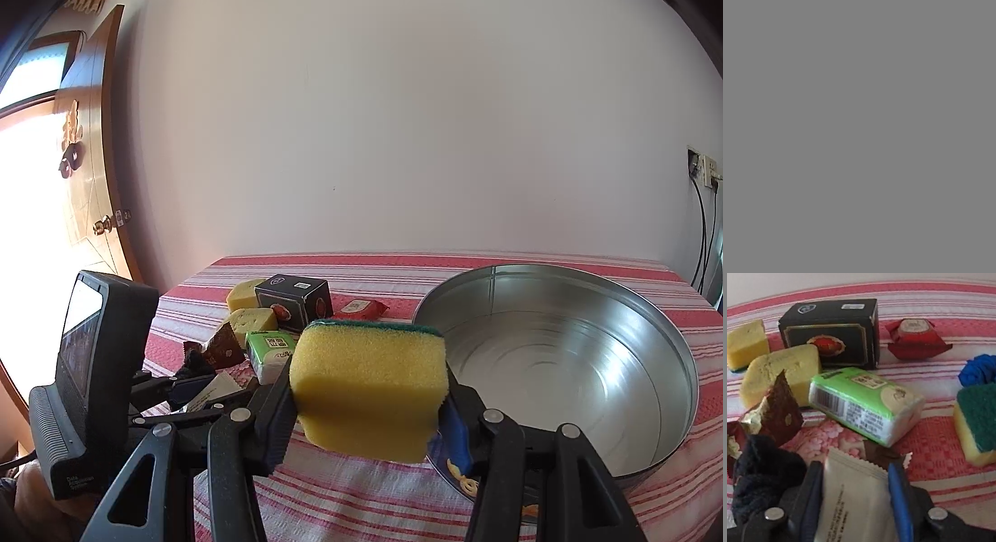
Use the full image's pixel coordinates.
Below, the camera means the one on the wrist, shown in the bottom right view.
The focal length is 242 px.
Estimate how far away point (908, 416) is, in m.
0.148
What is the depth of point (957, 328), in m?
0.275
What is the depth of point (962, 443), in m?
0.152
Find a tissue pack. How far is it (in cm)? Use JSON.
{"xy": [867, 404], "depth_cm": 14.3}
